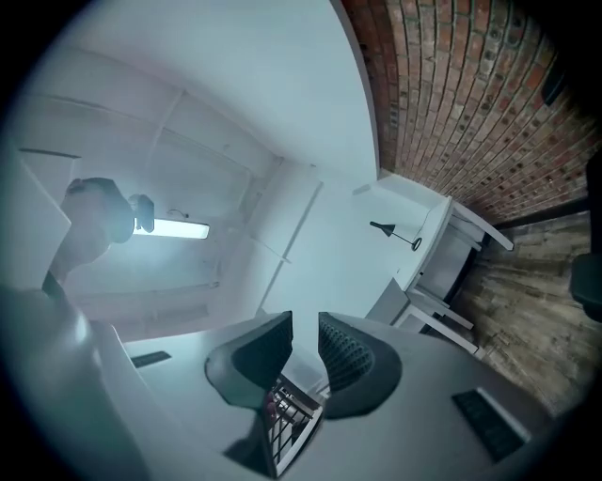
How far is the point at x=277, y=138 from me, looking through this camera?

1.43 m

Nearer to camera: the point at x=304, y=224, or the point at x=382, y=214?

the point at x=382, y=214

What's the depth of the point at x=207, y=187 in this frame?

1.56 m

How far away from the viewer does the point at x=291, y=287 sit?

1.94 m

